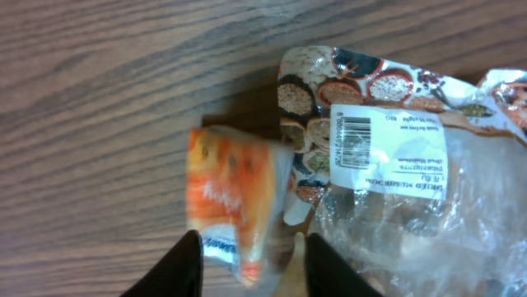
### How far forward must the end effector still travel before its fingertips come level with the packet @ (405, 136)?
1.5 inches

### In the image from the wrist camera, what shift lines the gripper up on the packet @ (405, 136)?
right: 2.5 inches, then up: 1.1 inches

